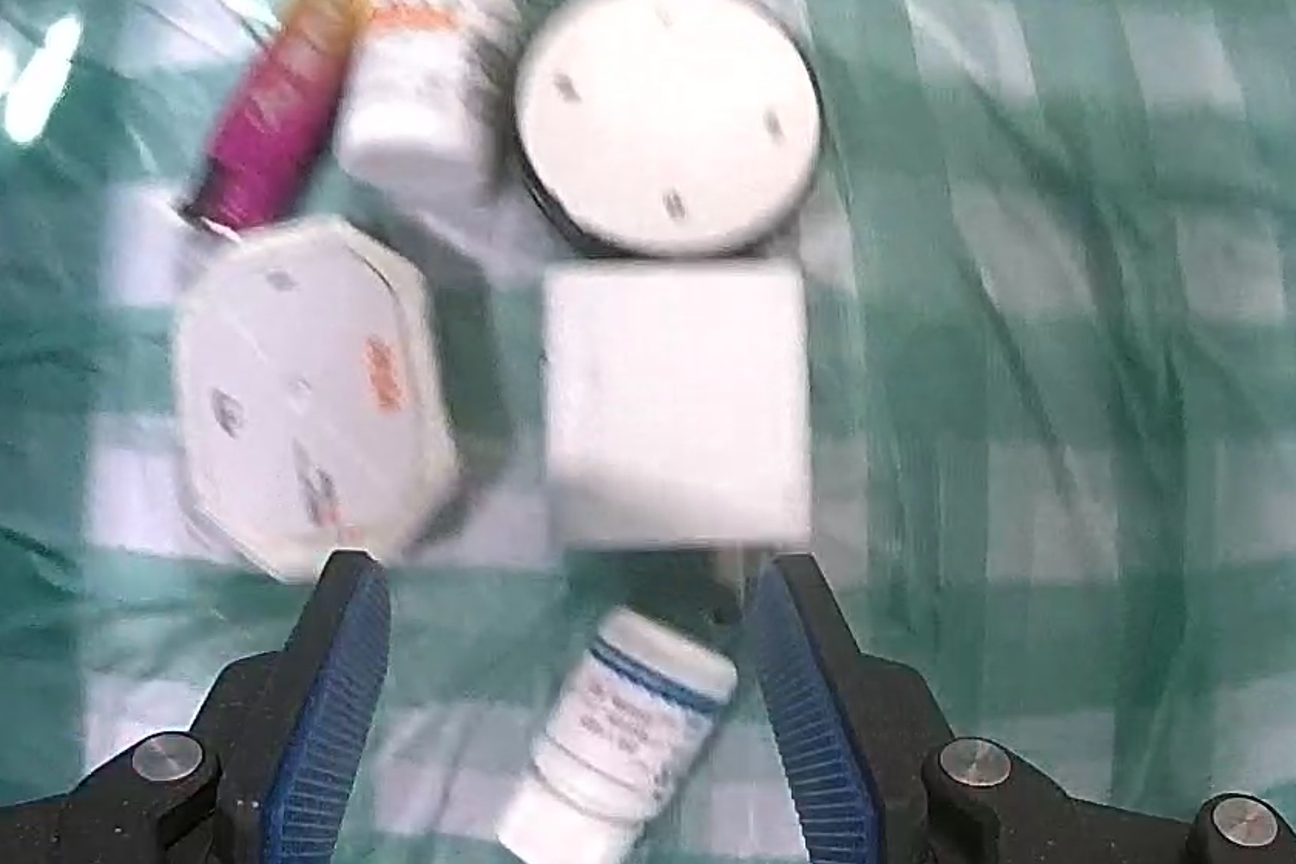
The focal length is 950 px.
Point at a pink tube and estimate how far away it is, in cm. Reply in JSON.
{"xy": [284, 85], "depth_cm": 19.4}
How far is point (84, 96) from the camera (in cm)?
20.6
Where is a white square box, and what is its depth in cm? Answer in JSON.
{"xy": [673, 405], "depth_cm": 16.4}
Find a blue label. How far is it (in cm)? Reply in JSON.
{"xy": [627, 741], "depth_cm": 15.3}
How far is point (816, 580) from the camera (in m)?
0.11
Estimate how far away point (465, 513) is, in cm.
18.7
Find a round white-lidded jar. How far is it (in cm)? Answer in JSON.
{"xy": [667, 114], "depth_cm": 17.3}
